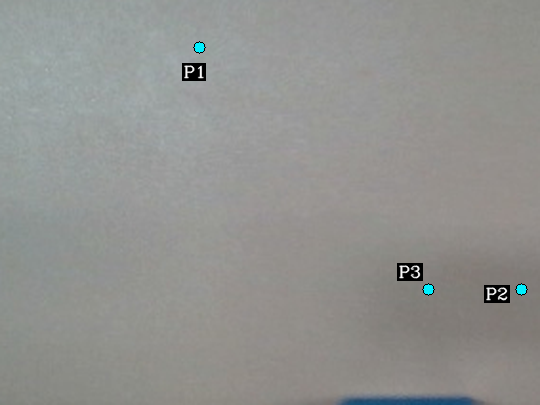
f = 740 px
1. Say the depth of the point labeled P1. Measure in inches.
10.6 inches.
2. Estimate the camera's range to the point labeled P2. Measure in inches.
9.8 inches.
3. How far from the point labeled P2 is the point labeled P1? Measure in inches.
5.5 inches.
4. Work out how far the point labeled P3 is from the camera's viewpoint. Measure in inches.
10.1 inches.
